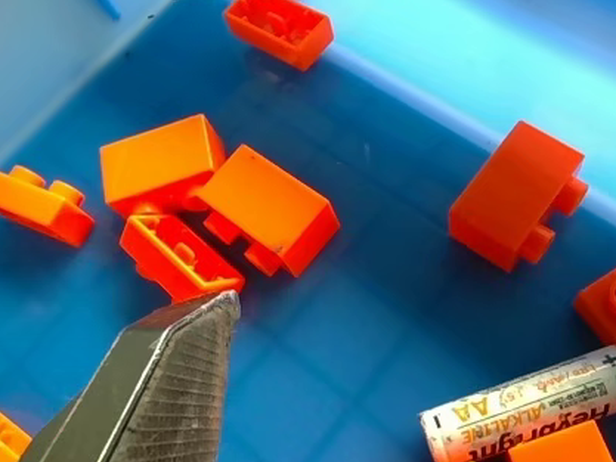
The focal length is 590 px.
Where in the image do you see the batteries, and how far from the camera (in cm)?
column 532, row 400, 12.1 centimeters
